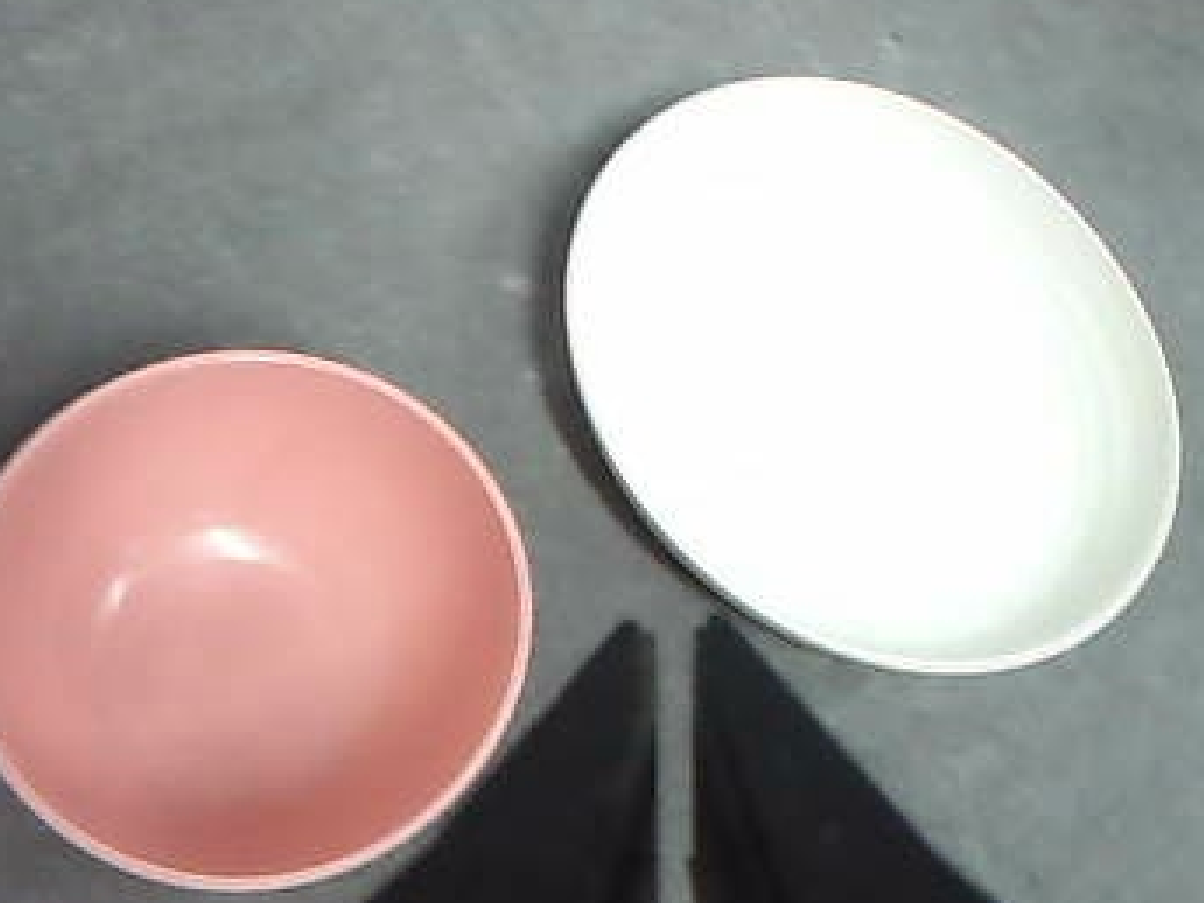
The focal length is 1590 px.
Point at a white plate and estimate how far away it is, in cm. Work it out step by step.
Pixel: (873, 372)
Opposite edges: (633, 138), (1111, 615)
Apparent span = sqrt((1111 - 633)^2 + (615 - 138)^2) = 675 px
Actual span: about 20.3 cm
Depth = focal length * actual span / apparent span = 1590 * 20.3 / 675 = 47.8 cm
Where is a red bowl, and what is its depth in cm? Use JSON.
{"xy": [243, 596], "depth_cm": 39.8}
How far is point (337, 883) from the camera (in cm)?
38.1
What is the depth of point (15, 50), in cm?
46.4
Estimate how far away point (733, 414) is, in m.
0.475
